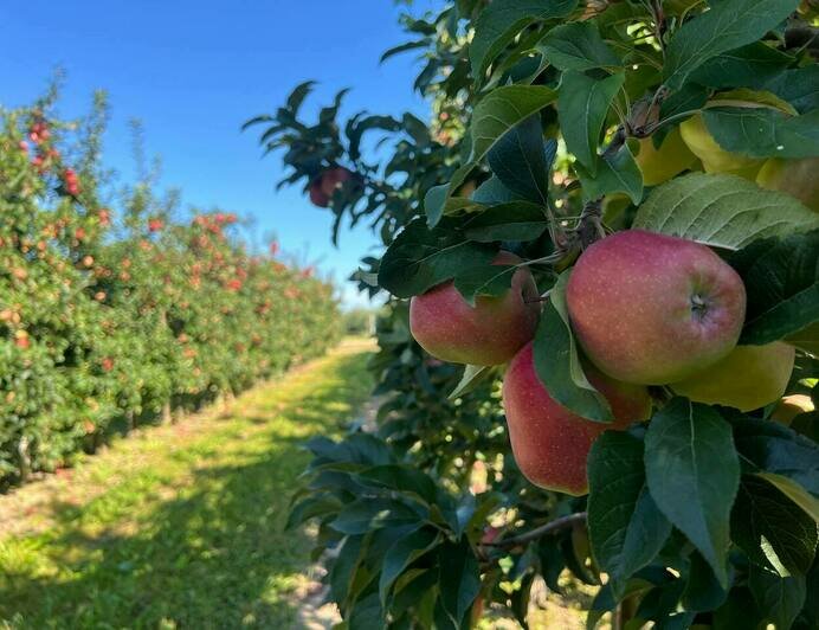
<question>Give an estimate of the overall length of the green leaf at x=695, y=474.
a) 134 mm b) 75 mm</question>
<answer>b</answer>
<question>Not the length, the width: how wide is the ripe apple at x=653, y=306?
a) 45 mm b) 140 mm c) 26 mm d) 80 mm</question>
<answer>d</answer>
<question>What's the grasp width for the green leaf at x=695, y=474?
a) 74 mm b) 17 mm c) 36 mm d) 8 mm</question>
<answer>c</answer>
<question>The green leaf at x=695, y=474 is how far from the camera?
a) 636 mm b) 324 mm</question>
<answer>b</answer>
